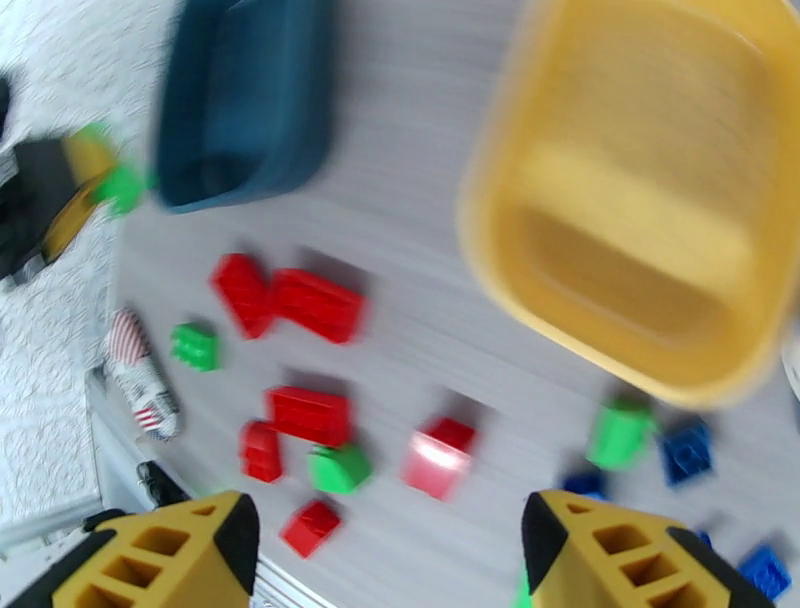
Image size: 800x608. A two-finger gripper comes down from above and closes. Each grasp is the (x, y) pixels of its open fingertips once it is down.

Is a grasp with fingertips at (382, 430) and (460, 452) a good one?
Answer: No

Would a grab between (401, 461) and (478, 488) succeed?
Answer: Yes

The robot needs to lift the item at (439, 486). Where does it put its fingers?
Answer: [[410, 436], [484, 470]]

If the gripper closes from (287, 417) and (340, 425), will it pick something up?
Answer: No

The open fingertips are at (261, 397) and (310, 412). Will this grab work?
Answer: No

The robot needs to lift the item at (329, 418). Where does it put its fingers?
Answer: [[306, 453], [310, 362]]

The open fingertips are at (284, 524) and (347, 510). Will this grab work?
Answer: Yes

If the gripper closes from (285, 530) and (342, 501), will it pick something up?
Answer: Yes

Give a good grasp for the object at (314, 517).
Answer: [[294, 503], [340, 545]]

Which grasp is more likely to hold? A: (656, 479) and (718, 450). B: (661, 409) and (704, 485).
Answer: A

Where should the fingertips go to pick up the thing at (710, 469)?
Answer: [[645, 465], [722, 433]]

